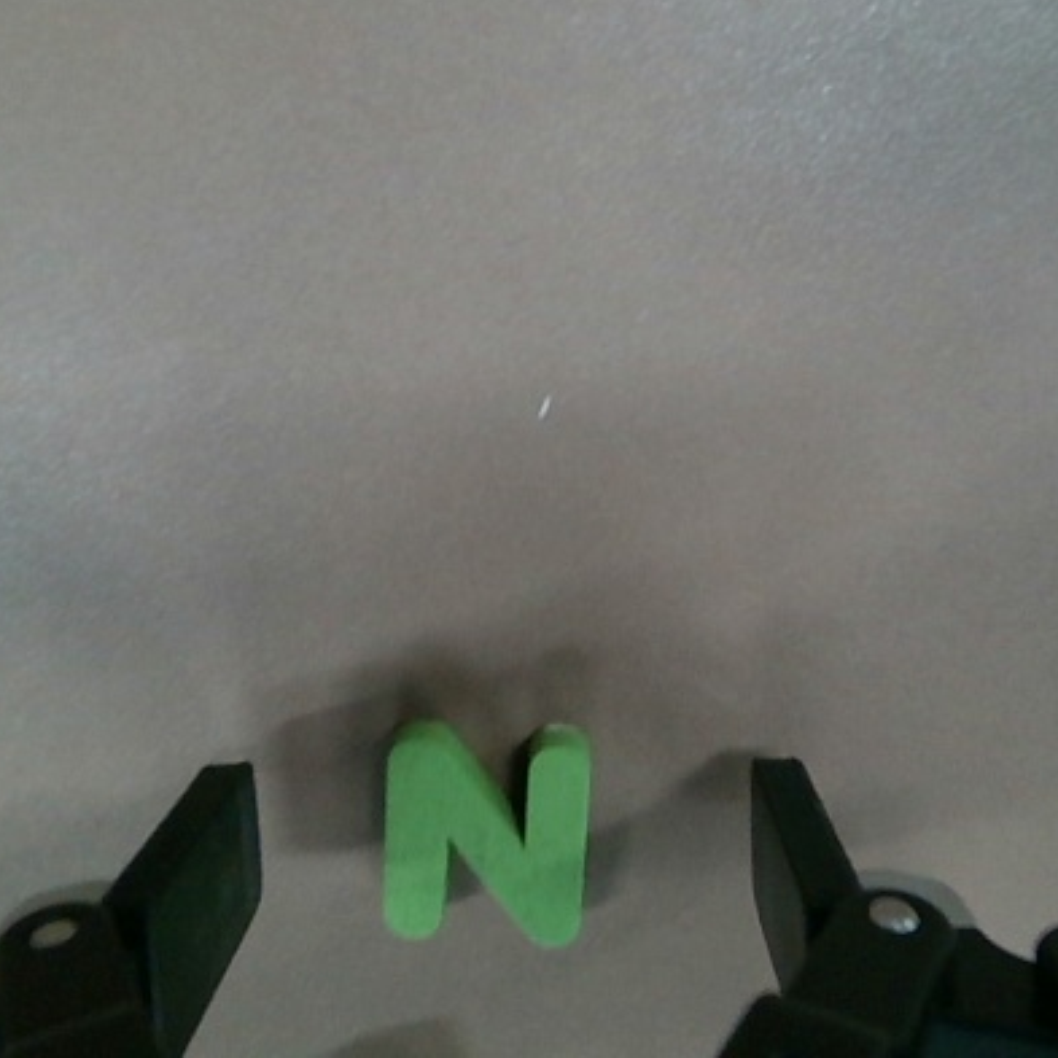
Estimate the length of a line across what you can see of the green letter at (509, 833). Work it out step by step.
True size ≈ 2.9 cm
Opposite edges: (385, 830), (584, 835)
Size in the image = √((584 - 385)² + (835 - 830)²) = 199 px
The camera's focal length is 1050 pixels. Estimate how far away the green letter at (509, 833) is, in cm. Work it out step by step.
Depth = focal length × true size / size in the image = 1050 × 2.9 / 199 = 15.3 cm
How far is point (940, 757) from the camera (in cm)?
15.5
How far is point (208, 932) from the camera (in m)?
0.131
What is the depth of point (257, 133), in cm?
14.6
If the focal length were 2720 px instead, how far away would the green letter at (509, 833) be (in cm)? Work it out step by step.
Depth = focal length × true size / size in the image = 2720 × 2.9 / 199 = 39.6 cm
